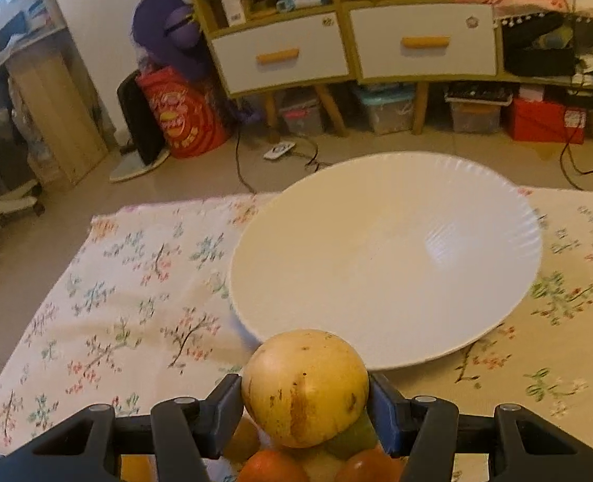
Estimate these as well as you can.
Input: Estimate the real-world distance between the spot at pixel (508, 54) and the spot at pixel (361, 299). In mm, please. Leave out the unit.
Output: 898
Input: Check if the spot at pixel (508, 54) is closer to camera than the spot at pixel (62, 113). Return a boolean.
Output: True
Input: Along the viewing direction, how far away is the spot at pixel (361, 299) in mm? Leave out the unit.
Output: 258
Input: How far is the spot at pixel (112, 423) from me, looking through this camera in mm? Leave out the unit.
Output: 78
